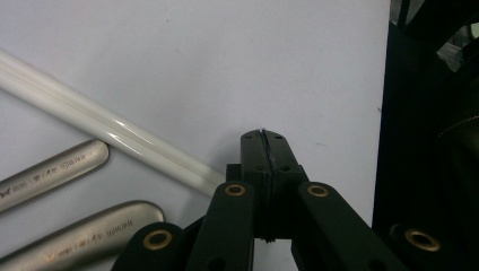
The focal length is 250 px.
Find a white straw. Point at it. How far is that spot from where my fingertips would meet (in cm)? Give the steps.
Where the fingertips would meet: pixel (260, 151), depth: about 11.4 cm
White straw: pixel (24, 81), depth: about 11.3 cm
Ahead = object depth - fingertip depth = 11.3 - 11.4 = -0.1 cm
Right of the fingertips: about -11.0 cm
Down from the fingertips: about -3.3 cm
Total distance = sqrt(ahead^2 + right^2 + down^2) = sqrt((-0.1)^2 + (-11.0)^2 + (-3.3)^2) = 11.5 cm
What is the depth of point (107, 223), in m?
0.094
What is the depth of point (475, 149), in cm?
14.8
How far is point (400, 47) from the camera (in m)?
0.258
